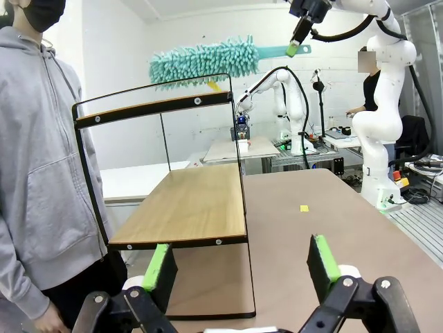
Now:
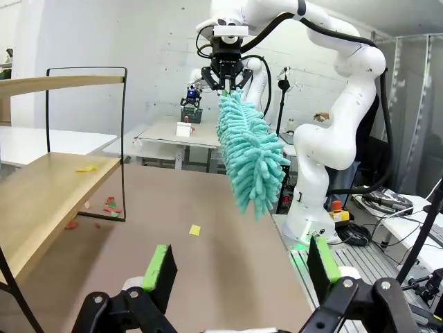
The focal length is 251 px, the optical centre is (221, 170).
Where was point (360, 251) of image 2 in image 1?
[424, 207]
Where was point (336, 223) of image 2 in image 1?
[400, 189]
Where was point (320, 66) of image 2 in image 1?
[343, 60]
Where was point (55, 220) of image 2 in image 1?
[237, 198]
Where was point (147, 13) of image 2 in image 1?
[172, 48]
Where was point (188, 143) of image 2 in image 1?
[251, 156]
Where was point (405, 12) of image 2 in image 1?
out of view
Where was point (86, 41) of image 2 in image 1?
[125, 84]
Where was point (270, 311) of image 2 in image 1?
[383, 242]
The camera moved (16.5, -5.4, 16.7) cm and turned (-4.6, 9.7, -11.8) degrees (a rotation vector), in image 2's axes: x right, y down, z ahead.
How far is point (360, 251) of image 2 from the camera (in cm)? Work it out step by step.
Same point in image 1: (424, 207)
Lens distortion: too large to triangulate
Depth: about 80.8 cm
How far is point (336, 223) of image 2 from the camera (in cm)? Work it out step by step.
Same point in image 1: (400, 189)
Lens distortion: too large to triangulate
Depth: about 90.5 cm
